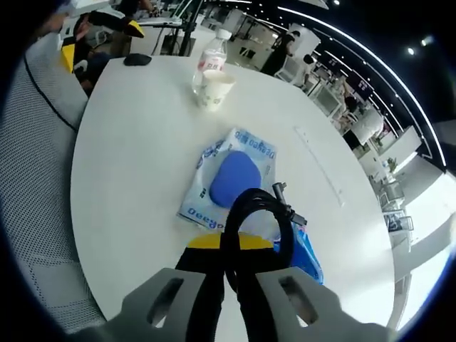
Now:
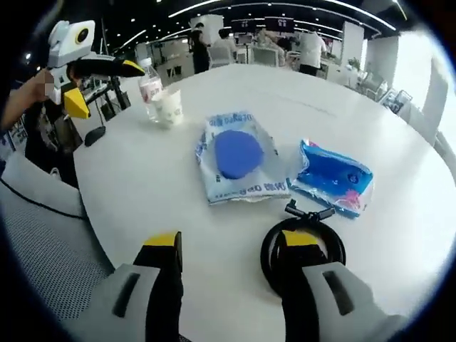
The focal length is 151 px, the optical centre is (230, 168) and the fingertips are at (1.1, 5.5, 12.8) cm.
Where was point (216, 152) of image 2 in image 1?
[220, 166]
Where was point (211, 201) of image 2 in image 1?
[181, 212]
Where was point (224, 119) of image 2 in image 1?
[250, 140]
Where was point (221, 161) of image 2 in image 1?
[218, 179]
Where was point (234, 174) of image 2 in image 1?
[218, 200]
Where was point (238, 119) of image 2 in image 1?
[261, 149]
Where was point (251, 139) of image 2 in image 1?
[256, 176]
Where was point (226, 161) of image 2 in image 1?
[221, 182]
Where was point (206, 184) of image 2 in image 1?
[190, 190]
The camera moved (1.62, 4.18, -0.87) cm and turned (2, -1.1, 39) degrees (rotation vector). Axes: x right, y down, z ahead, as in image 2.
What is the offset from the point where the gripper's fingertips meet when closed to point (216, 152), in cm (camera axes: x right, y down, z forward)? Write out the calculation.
Match in image 1: (220, 166)
Lens distortion: small
Without the rotation = (220, 166) rotated by (-2, 1.1, -39) degrees = (225, 177)
Disparity in y = 177 − 152 = 25 px
Pixels from centre = 177 − 168 = 9 px
Depth = (focal length × move down − pixels from centre × move ahead) / disparity = (151 × 4.18 − 9 × (-0.87)) / 25 = (631.18 − (-7.83)) / 25 = 639.01 / 25 = 25.6 cm
Right of the camera = (x − centre x) × depth / focal length = (216 − 230) × 25.6 / 151 = -2.4 cm
Down from the camera = (y − centre y) × depth / focal length = (152 − 168) × 25.6 / 151 = -2.7 cm
From the fingertips = (right, down, depth) − fingertips = (-2.4, -2.7, 25.6) − (1.1, 5.5, 12.8) = (-3.5, -8.2, 12.8) cm
Is that point where the fingertips would close? no
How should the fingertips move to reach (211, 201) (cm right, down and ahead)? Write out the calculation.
Match in image 1: (181, 212)
Lens distortion: too large to triangulate
Estimated depth ≈ 18.5 cm
Right of the camera = (x − centre x) × depth / focal length = (211 − 230) × 18.5 / 151 = -2.3 cm
Down from the camera = (y − centre y) × depth / focal length = (201 − 168) × 18.5 / 151 = 4.0 cm
From the fingertips = (right, down, depth) − fingertips = (-2.3, 4.0, 18.5) − (1.1, 5.5, 12.8) = (-3.4, -1.5, 5.7) cm
Is that point where the fingertips would close? no
